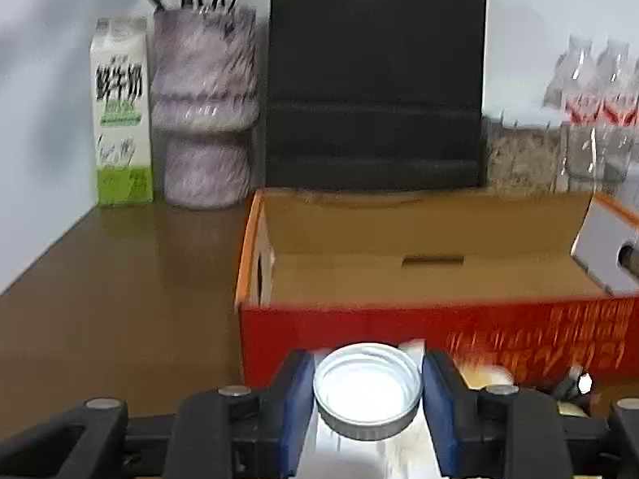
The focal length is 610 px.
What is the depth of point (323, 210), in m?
0.555
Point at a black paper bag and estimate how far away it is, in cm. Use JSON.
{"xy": [377, 60], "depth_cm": 69.4}
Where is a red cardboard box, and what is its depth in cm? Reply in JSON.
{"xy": [481, 320], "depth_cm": 34.5}
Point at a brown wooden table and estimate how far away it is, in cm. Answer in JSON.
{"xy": [108, 312], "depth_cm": 46.1}
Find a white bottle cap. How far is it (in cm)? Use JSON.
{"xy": [368, 393], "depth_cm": 14.4}
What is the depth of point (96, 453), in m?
0.077
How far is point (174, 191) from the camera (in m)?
0.735
